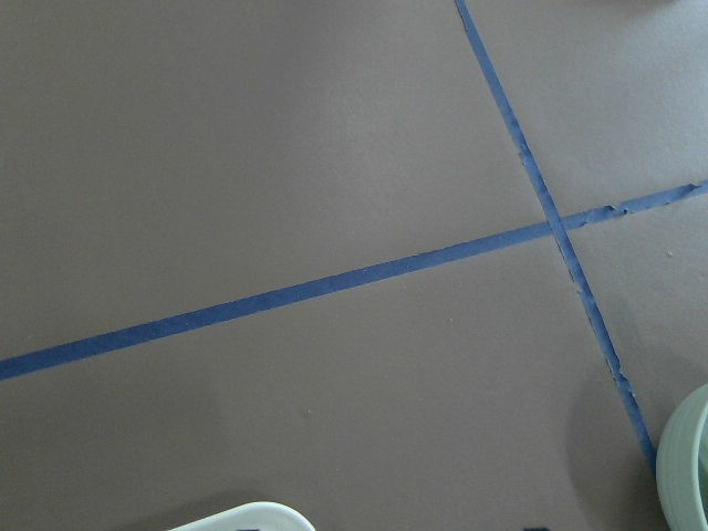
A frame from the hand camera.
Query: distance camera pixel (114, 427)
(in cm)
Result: 26.0 centimetres.
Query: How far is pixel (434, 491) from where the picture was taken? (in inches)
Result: 11.2 inches.
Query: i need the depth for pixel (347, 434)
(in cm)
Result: 28.4 centimetres.
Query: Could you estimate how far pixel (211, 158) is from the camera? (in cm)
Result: 31.2 centimetres.
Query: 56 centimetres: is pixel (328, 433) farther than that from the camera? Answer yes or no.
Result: No.
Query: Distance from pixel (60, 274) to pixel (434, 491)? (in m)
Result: 0.235 metres.
